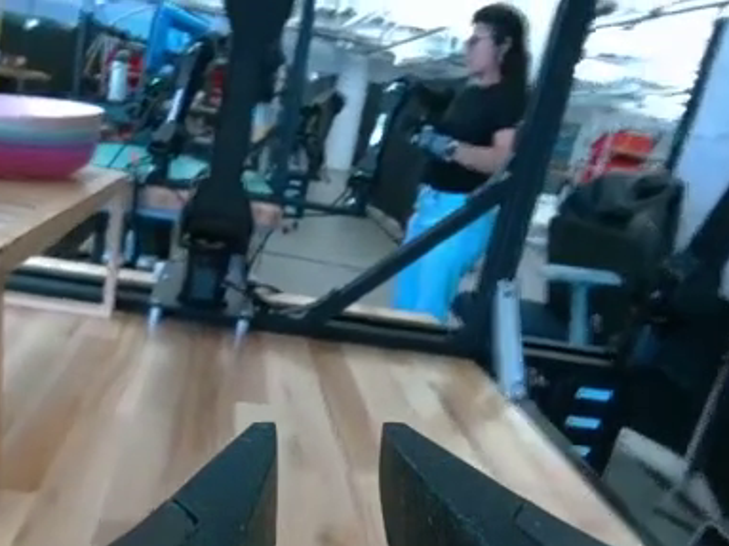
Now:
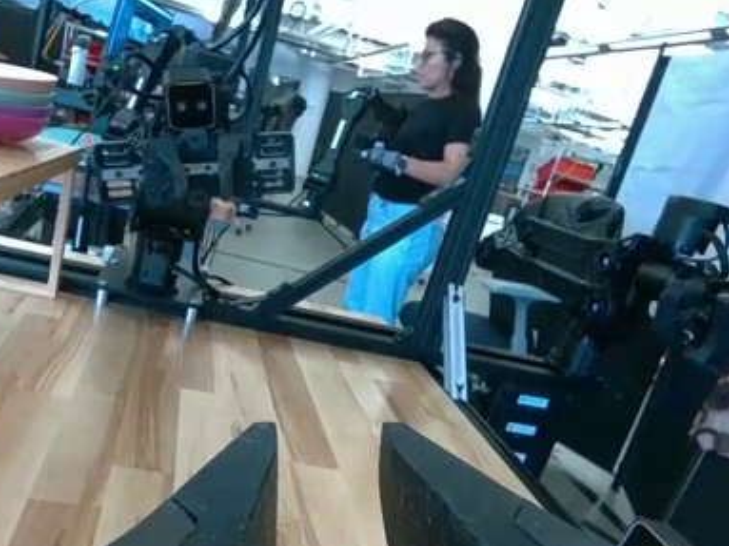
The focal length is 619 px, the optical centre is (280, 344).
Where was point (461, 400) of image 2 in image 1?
[517, 398]
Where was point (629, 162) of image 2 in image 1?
[688, 132]
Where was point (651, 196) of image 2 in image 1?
[714, 166]
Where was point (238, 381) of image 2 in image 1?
[292, 391]
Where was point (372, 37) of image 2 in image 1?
[409, 24]
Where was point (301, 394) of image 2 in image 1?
[354, 401]
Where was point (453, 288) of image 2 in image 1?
[504, 284]
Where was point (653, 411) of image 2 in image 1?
[728, 392]
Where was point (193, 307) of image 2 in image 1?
[243, 319]
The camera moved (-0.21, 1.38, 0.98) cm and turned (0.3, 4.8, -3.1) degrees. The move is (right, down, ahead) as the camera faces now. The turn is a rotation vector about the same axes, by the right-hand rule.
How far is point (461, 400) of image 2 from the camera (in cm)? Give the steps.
Same point in image 1: (517, 398)
Lens distortion: small
Without the rotation = (517, 398) rotated by (-0.3, -4.8, 3.1) degrees = (456, 411)
Parallax in y = 411 - 400 = 11 px
Pixels from centre = 411 - 344 = 67 px
Depth = (focal length * move down - pixels from centre * move ahead) / parallax = (619 * 1.38 - 67 * 0.98) / 11 = (854.22 - 65.66) / 11 = 788.56 / 11 = 71.7 cm
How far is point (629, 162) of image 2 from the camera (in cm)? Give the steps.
Same point in image 1: (688, 132)
Lens distortion: small
Without the rotation = (688, 132) rotated by (-0.3, -4.8, 3.1) degrees = (627, 166)
Parallax in y = 166 - 162 = 4 px, too small to triangulate
Depth by eye ~ 260.1 cm
